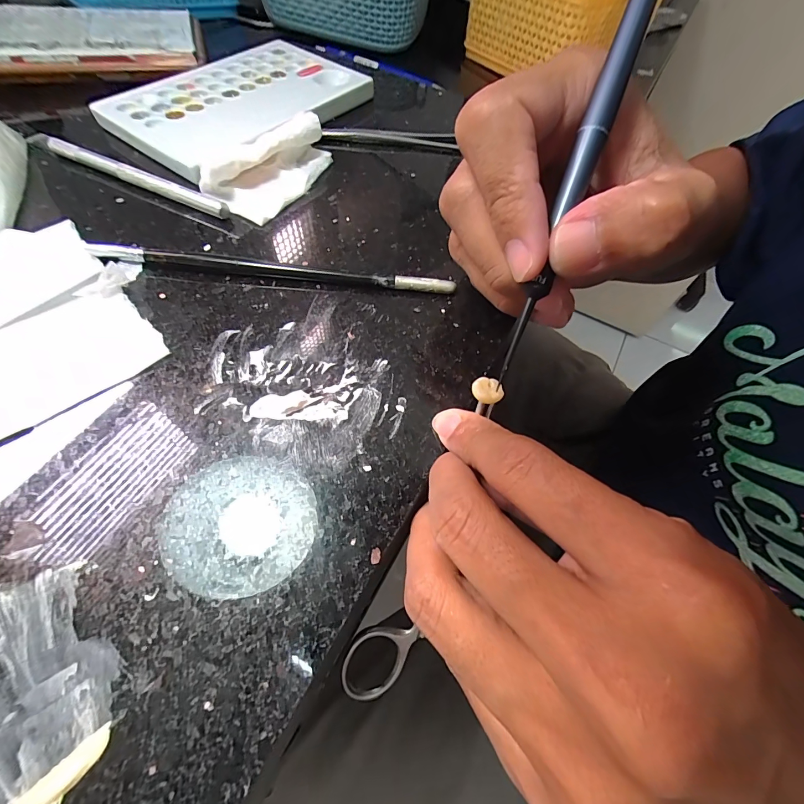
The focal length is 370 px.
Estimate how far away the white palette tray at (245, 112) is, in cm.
24.0
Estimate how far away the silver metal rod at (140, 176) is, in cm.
19.6
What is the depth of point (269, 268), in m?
0.167
